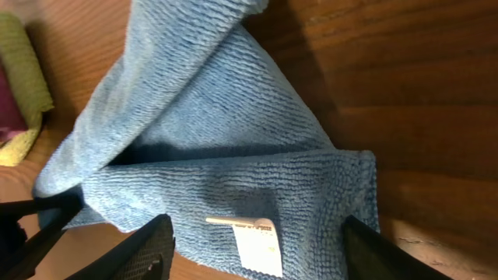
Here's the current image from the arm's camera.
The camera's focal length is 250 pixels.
Q1. Please tell me the depth of the purple cloth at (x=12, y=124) as seen from the camera.
[A] 0.266 m [B] 0.415 m [C] 0.649 m [D] 1.014 m
A1. [A]

Q2. What lateral offset do the fingertips have to make up to be aligned with the purple cloth?
[A] left by 0.250 m [B] right by 0.250 m
A2. [A]

